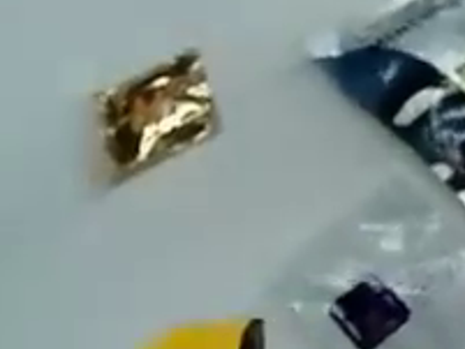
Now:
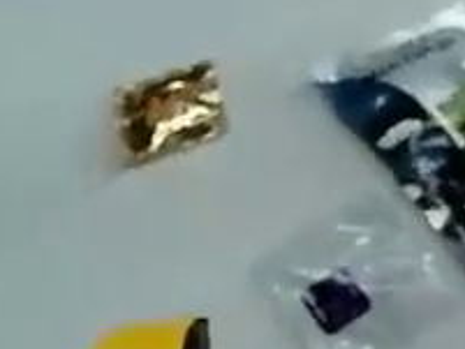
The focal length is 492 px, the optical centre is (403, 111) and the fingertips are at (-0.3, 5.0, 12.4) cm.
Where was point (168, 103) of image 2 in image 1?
[154, 103]
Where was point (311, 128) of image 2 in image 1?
[316, 110]
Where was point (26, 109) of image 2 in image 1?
[7, 131]
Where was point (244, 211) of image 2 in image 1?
[250, 217]
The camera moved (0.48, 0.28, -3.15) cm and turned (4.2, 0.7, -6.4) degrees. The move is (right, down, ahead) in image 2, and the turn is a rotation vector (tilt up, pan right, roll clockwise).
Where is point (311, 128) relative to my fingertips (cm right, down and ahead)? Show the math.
Match in image 1: (316, 110)
Lens distortion: small
Without the rotation = (316, 110) rotated by (-4.2, -0.7, 6.4) degrees = (308, 136)
Shift in y = 136 - 128 = 8 px, too small to triangulate
Depth by eye ≈ 24.8 cm
Right of the camera = (x - centre x) * depth / focal length = (311 - 403) * 24.8 / 492 = -4.6 cm
Down from the camera = (y - centre y) * depth / focal length = (128 - 111) * 24.8 / 492 = 0.9 cm
Offset = (right, down, depth) - fingertips = (-4.6, 0.9, 24.8) - (-0.3, 5.0, 12.4) = (-4.3, -4.1, 12.4) cm
Would closing now pinch that exact spot? no
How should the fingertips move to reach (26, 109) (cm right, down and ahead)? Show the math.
Match in image 1: (7, 131)
Lens distortion: too large to triangulate
Depth by eye ≈ 24.2 cm
Right of the camera ≈ -23.7 cm
Down from the camera ≈ -0.1 cm
Offset = (right, down, depth) - fingertips = (-23.7, -0.1, 24.2) - (-0.3, 5.0, 12.4) = (-23.4, -5.1, 11.8) cm
Would closing now pinch that exact spot? no
